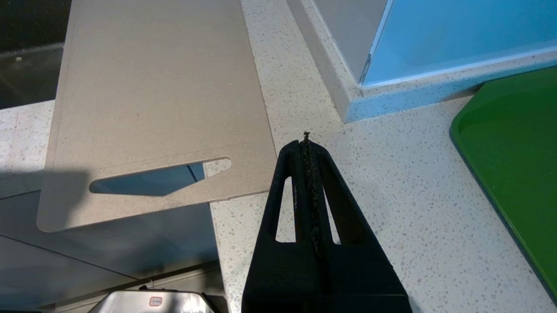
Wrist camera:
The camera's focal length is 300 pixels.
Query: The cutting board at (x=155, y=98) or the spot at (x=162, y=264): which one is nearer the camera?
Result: the cutting board at (x=155, y=98)
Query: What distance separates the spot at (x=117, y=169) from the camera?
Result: about 32.6 cm
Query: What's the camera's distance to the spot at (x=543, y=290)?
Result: about 27.9 cm
